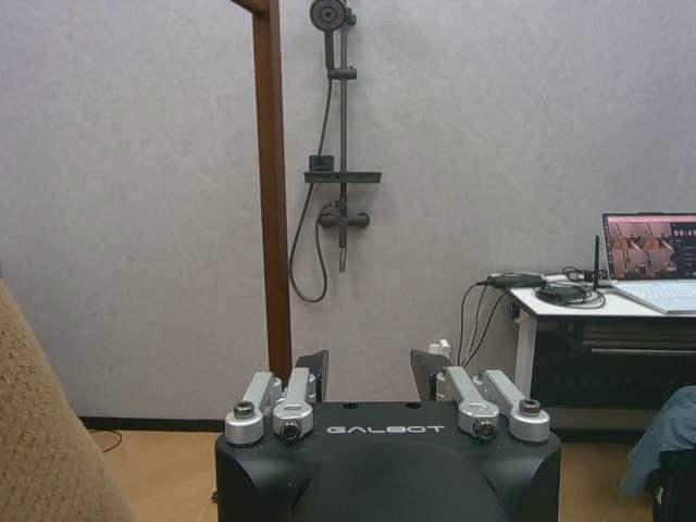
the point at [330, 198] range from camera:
1.68 metres
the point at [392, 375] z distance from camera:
1.83 metres
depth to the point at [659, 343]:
1.22 metres
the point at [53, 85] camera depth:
1.65 metres
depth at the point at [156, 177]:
1.71 metres
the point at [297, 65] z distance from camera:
1.60 metres
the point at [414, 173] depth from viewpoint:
1.66 metres
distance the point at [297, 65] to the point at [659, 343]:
1.51 metres
